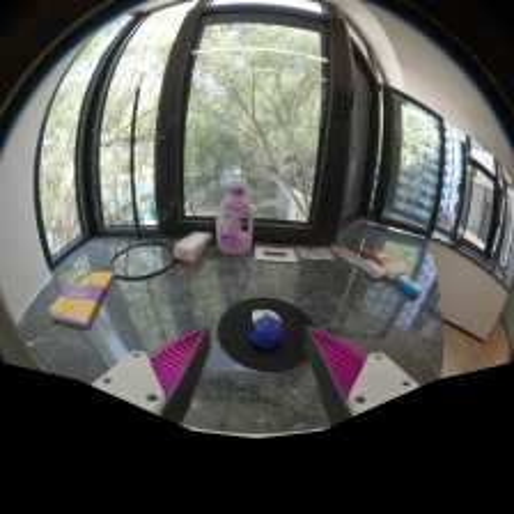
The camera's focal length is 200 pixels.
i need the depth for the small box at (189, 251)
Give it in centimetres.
~62.4 cm
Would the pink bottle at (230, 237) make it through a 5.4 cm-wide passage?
nope
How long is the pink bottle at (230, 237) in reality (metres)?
~0.261 m
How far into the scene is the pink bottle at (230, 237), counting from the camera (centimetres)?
~68.7 cm
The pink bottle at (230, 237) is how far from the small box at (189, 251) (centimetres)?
~15.0 cm
